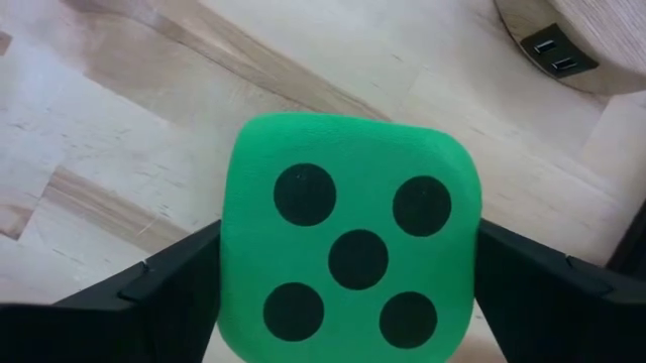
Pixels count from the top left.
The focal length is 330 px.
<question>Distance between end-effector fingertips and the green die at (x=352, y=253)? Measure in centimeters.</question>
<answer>1.8 cm</answer>
